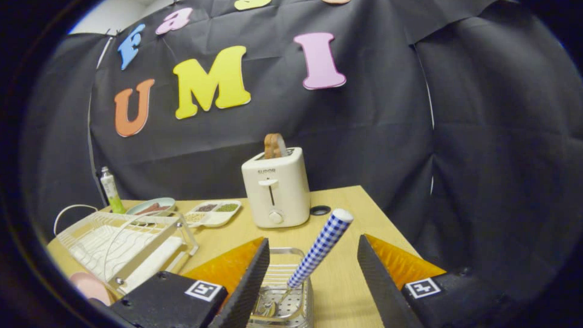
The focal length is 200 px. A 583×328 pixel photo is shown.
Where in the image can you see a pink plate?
(90, 287)

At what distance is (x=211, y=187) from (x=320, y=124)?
516mm

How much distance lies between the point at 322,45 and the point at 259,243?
80.6 cm

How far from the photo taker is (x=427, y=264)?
0.077 m

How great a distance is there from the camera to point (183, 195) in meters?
0.760

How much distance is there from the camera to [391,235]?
0.985 feet

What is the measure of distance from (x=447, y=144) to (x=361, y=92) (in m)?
0.413

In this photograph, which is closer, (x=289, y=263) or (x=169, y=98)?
(x=289, y=263)

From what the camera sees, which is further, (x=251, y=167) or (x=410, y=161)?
(x=410, y=161)

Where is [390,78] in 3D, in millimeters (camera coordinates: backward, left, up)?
(-636, -388, 399)

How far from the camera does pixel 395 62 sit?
611 millimetres

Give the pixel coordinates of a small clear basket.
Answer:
[283,311]

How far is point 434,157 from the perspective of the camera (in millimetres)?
647

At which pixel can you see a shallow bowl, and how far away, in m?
(152, 206), 0.566 m

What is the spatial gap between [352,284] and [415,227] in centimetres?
77.5

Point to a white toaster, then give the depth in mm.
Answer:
(276, 188), 381 mm

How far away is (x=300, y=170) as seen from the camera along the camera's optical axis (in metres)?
0.415

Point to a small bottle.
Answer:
(110, 189)

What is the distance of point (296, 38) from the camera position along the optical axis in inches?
25.15

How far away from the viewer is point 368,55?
0.634 metres

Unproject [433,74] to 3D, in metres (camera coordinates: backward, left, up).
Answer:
(-0.524, -0.536, 0.408)

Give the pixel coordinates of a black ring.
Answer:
(320, 210)

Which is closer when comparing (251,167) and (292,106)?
(251,167)
